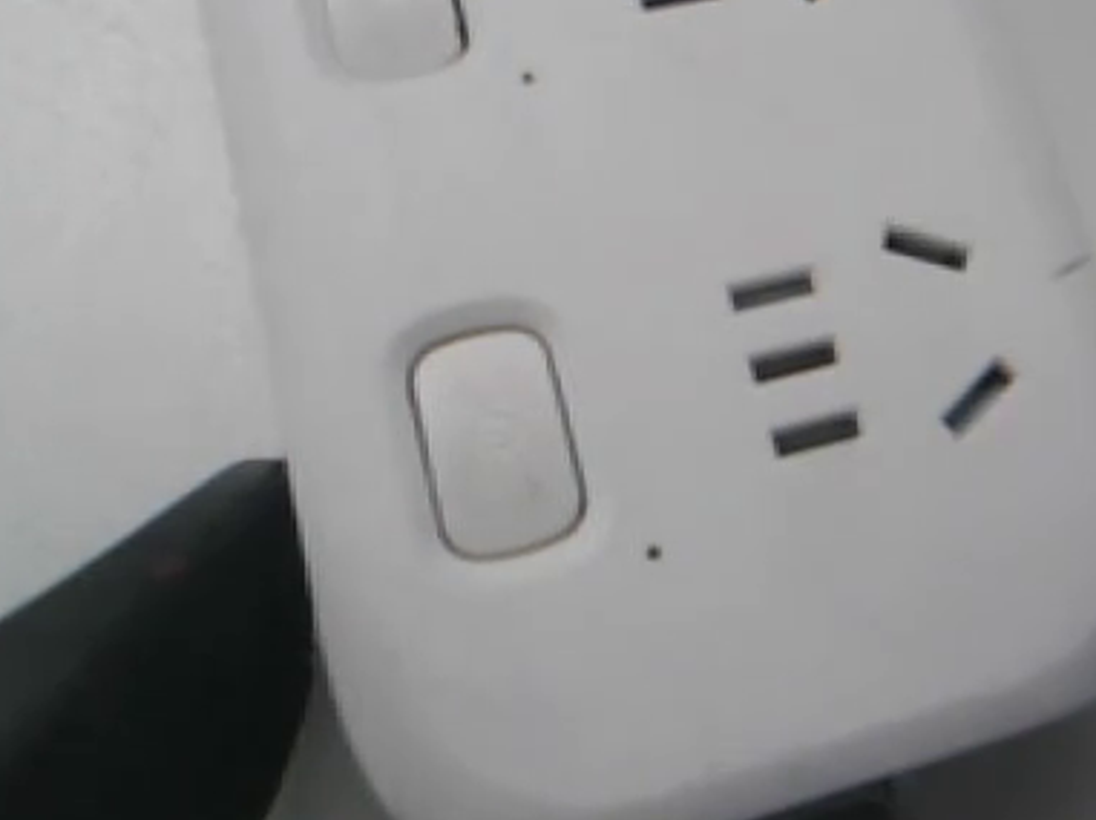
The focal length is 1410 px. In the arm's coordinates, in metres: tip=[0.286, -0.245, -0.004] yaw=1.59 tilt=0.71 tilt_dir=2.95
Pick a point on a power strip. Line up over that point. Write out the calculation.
Power strip: pixel (683, 162)
Going straight down, the gripper lands at: (756, 621)
Gap right in the image: about -0.009 m
Gap up in the image: about 0.032 m
Image right, in the arm's axes = (cos(yaw), sin(yaw)) = (cos(1.59), sin(1.59)) = (-0.019, 1.000)
Image up, in the arm's axes = (-sin(yaw), cos(yaw)) = (-1.000, -0.019)
Move = gap right * image right + gap up * image up = -0.009 * (-0.019, 1.000) + 0.032 * (-1.000, -0.019) = (-0.032, -0.010) m
Goal = tip + move = (0.286, -0.245) + (-0.032, -0.010) = (0.254, -0.255) m
Length of the move = sqrt((-0.032)^2 + (-0.010)^2) = 0.034 m
Lined up before the move (within 0.02 m)? 0.034 >= 0.02, so no
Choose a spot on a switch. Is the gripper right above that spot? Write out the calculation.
Switch: pixel (493, 441)
Going straight down, the gripper lands at: (756, 621)
Gap right in the image: about -0.023 m
Gap up in the image: about 0.010 m
Image right, in the arm's axes = (cos(yaw), sin(yaw)) = (cos(1.59), sin(1.59)) = (-0.019, 1.000)
Image up, in the arm's axes = (-sin(yaw), cos(yaw)) = (-1.000, -0.019)
Move = gap right * image right + gap up * image up = -0.023 * (-0.019, 1.000) + 0.010 * (-1.000, -0.019) = (-0.010, -0.023) m
Goal = tip + move = (0.286, -0.245) + (-0.010, -0.023) = (0.276, -0.268) m
Length of the move = sqrt((-0.010)^2 + (-0.023)^2) = 0.025 m
Lined up (within 0.02 m)? 0.025 >= 0.02, so no
